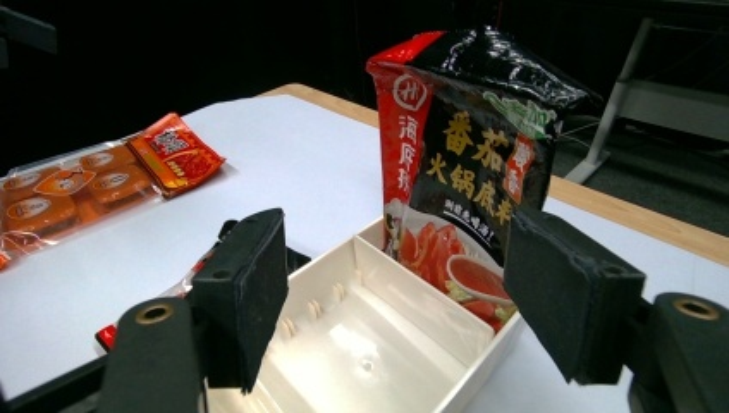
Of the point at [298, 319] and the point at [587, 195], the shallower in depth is the point at [298, 319].
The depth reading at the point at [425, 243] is twenty-six centimetres.
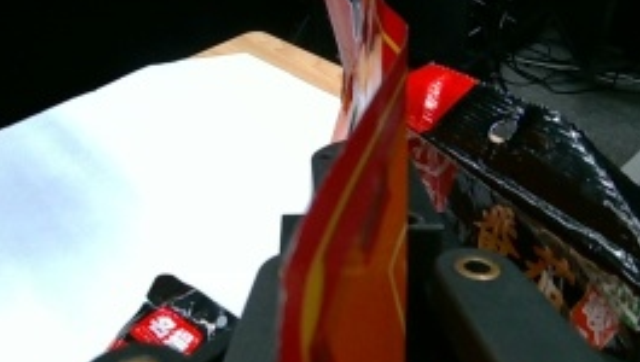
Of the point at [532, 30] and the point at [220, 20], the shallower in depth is the point at [220, 20].
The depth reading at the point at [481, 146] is eighteen centimetres.
